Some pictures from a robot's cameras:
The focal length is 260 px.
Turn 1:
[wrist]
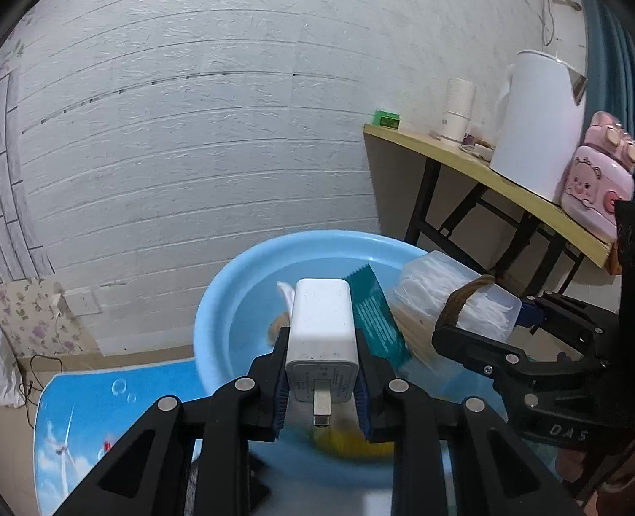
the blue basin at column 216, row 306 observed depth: 18.1 cm.
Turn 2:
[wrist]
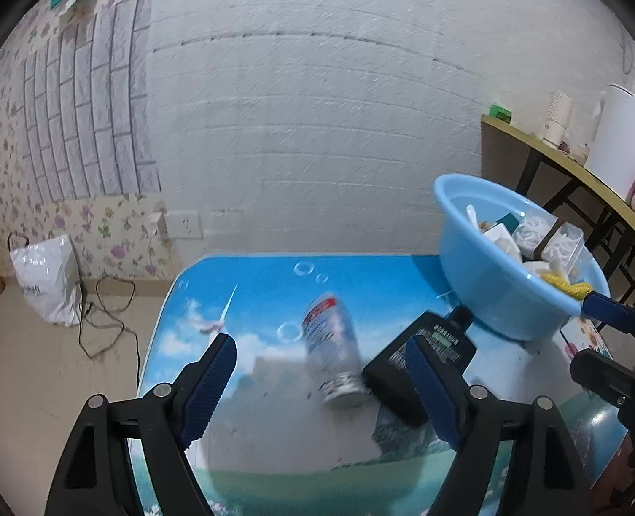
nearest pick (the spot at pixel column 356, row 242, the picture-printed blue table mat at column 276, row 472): The picture-printed blue table mat at column 276, row 472.
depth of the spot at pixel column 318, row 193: 68.8 cm.
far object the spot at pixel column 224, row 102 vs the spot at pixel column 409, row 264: The spot at pixel column 224, row 102.
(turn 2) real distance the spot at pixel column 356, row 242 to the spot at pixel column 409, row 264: 52.0 cm.
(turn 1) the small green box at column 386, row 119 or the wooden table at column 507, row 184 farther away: The small green box.
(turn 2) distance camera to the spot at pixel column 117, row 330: 72.1 cm.
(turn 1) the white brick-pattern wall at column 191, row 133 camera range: 45.1 cm.
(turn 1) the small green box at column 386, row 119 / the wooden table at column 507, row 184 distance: 35.6 cm.
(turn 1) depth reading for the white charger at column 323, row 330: 9.7 cm.
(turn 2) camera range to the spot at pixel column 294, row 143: 59.0 cm.
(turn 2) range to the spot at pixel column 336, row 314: 17.8 cm.
